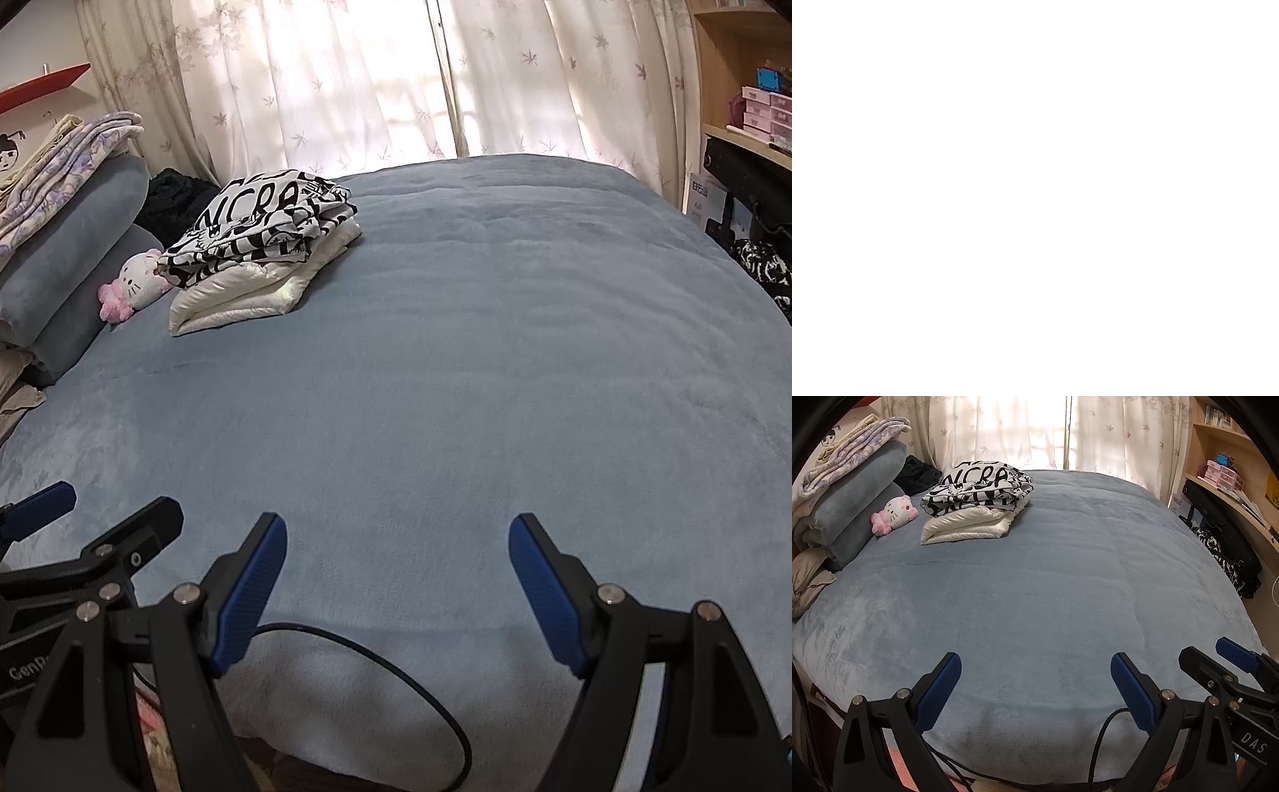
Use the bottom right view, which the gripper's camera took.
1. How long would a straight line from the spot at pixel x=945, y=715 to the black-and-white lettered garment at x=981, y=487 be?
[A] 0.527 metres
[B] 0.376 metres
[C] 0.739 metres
[A]
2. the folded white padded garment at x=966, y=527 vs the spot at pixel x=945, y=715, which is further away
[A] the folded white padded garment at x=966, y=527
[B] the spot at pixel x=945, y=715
[A]
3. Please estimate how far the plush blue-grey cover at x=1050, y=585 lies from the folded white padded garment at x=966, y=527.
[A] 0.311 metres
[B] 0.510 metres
[A]
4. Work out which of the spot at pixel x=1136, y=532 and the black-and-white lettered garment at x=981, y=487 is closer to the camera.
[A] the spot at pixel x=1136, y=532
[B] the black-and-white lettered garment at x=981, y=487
[B]
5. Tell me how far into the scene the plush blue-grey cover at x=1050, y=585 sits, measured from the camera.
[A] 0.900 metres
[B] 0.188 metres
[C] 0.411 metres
[C]
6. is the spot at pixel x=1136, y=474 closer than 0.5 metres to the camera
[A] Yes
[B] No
[B]
